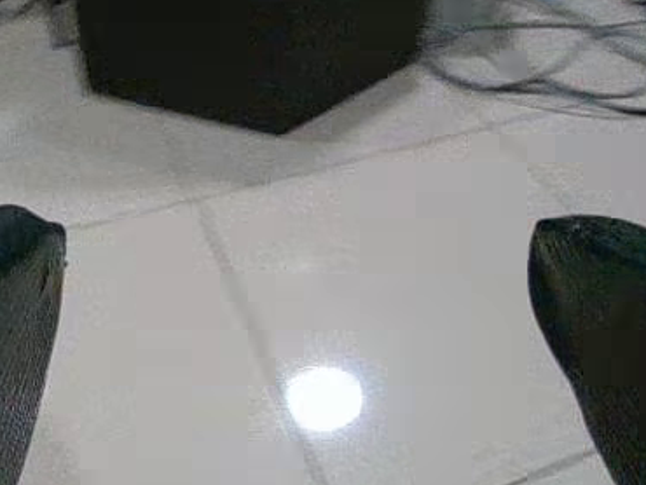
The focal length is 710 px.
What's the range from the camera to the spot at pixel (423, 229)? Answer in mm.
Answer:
1000 millimeters.
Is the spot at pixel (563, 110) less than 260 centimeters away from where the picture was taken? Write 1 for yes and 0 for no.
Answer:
1
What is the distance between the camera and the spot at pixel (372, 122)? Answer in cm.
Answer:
The depth is 113.6 centimeters.
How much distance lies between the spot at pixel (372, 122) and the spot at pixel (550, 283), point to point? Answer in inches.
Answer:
It's about 41.4 inches.
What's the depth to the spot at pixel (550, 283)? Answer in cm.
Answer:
It's about 10.3 centimeters away.
